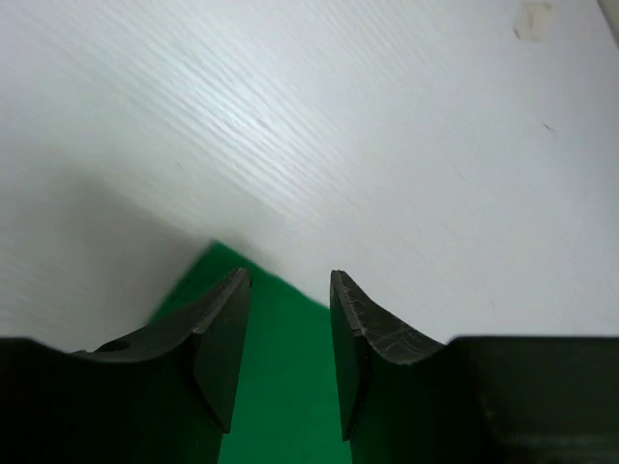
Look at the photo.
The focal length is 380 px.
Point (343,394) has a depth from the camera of 10.4 centimeters.
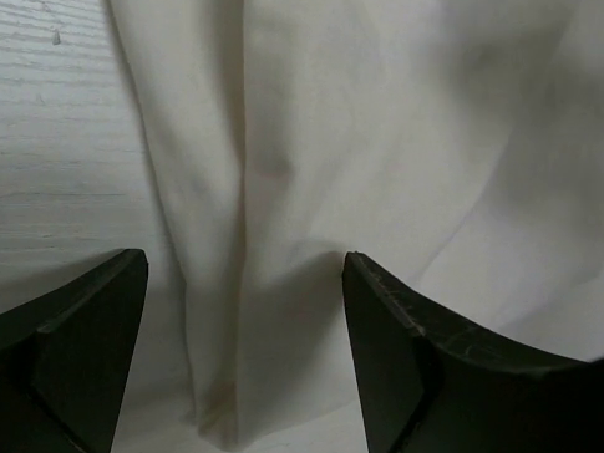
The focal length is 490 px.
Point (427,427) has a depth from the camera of 7.8 centimeters.
